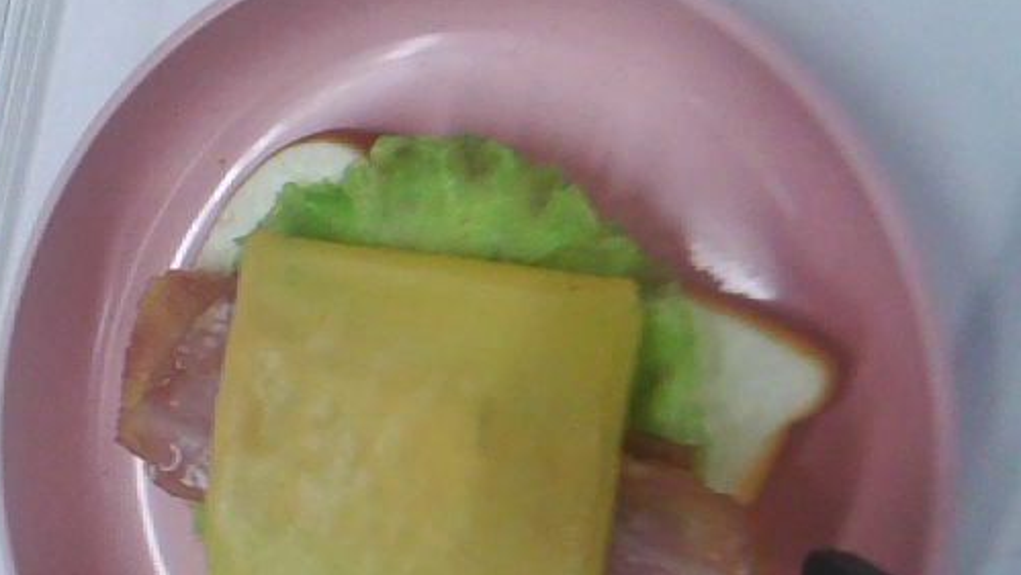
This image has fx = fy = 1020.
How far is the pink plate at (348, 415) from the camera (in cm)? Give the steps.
Real span ≈ 20.1 cm
Opposite edges: (3, 415), (948, 415)
Span in the image = 948 - 3 = 945 px
Distance = focal length × real span / span in the image = 1020 × 20.1 / 945 = 21.7 cm
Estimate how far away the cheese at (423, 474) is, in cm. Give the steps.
Real span ≈ 8.2 cm
Opposite edges: (213, 445), (613, 500)
Span in the image = √((613 - 213)² + (500 - 445)²) = 404 px
Distance = focal length × real span / span in the image = 1020 × 8.2 / 404 = 20.7 cm
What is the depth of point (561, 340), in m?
0.188
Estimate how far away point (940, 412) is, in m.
0.168
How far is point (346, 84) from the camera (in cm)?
22.2
